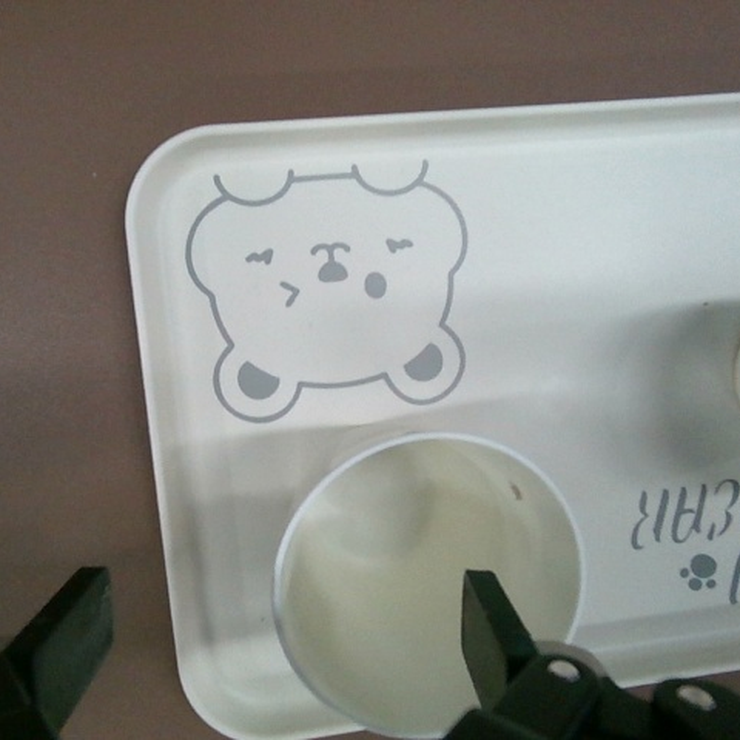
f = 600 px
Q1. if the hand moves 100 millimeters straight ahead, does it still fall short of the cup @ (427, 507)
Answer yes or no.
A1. no

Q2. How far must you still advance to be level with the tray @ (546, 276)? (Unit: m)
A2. 0.071 meters

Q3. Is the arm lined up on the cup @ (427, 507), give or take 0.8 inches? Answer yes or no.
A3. no

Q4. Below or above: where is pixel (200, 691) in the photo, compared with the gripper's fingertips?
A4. below

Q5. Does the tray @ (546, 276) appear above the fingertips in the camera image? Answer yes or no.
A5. yes

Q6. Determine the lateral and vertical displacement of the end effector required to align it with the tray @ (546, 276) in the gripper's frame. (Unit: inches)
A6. right by 3.7 inches, up by 3.7 inches

